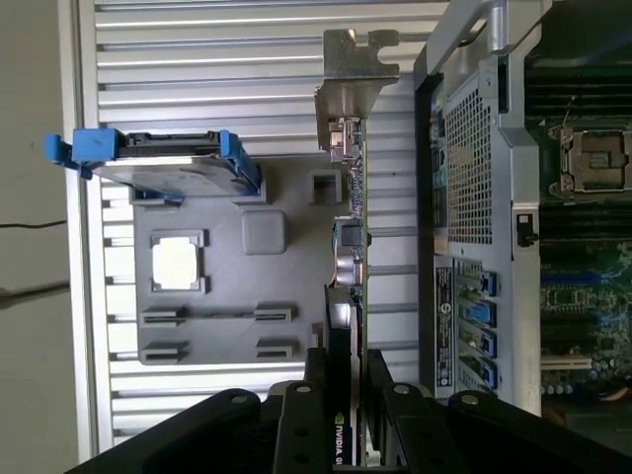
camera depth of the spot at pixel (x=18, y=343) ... 127 centimetres
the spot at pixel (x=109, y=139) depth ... 24 centimetres
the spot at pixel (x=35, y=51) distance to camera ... 125 centimetres
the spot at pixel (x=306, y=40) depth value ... 40 centimetres
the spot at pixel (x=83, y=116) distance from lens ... 40 centimetres
